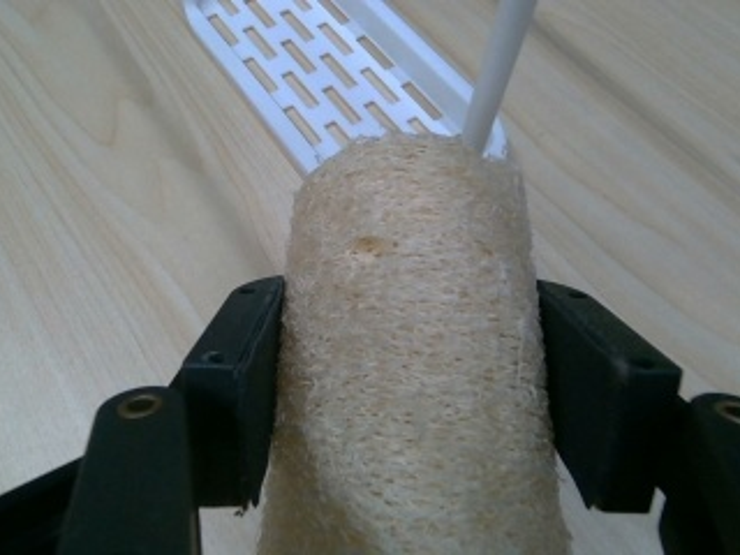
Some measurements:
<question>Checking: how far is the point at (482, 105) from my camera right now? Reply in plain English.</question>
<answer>By my estimate, the point at (482, 105) is 12.8 cm from the camera.</answer>
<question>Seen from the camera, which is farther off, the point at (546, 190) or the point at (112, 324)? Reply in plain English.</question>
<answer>Between the point at (546, 190) and the point at (112, 324), the object deeper in the scene is the point at (546, 190).</answer>
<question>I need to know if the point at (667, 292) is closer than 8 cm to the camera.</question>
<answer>nope</answer>
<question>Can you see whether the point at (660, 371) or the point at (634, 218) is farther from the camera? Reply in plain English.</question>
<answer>In terms of distance to the camera, between the point at (660, 371) and the point at (634, 218) the larger belongs to the point at (634, 218).</answer>
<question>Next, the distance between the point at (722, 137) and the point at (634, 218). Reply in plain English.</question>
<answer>The segment joining the point at (722, 137) and the point at (634, 218) has a length of 5.7 cm.</answer>
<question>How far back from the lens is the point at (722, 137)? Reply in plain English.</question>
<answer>The camera depth at the point at (722, 137) is 19.9 cm.</answer>
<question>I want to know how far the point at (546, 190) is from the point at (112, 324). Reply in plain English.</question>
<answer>The 3D distance between the point at (546, 190) and the point at (112, 324) comes to 15.7 cm.</answer>
